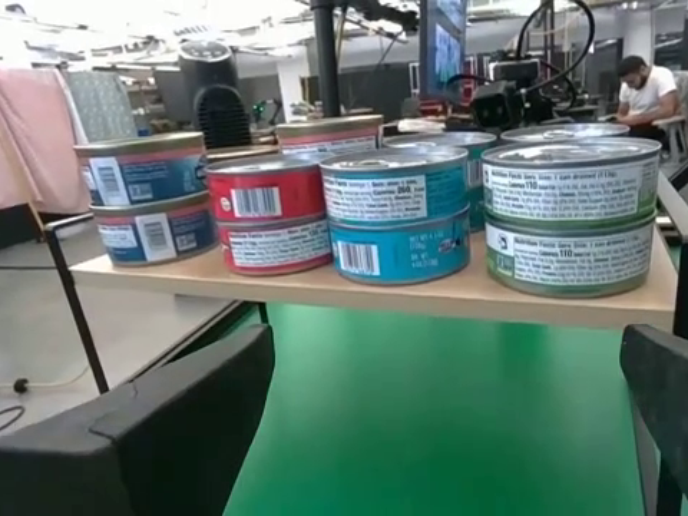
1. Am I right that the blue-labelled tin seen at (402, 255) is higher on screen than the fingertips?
yes
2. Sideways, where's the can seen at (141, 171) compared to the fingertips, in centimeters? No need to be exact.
19 centimeters to the left
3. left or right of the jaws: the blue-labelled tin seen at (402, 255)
left
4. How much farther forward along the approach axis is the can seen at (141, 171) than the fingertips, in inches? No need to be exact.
8 inches
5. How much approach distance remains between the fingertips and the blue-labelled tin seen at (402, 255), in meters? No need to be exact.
0.14 meters
